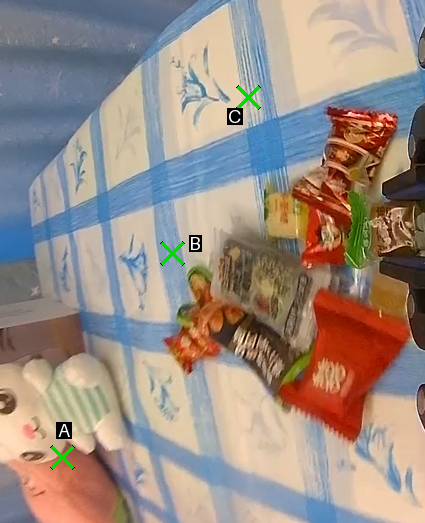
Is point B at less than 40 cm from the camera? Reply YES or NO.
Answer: YES
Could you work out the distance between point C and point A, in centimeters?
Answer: 51.0 cm
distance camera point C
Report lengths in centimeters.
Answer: 24.5 cm
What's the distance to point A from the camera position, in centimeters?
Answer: 52.9 cm
